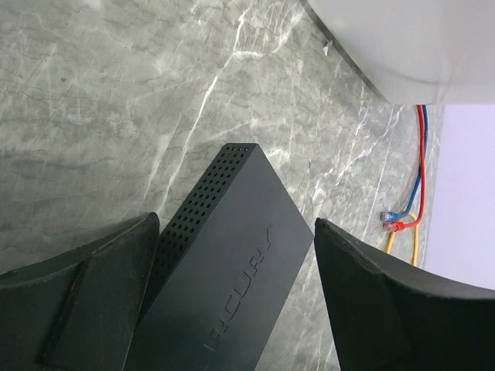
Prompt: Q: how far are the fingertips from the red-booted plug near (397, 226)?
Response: about 14.5 in

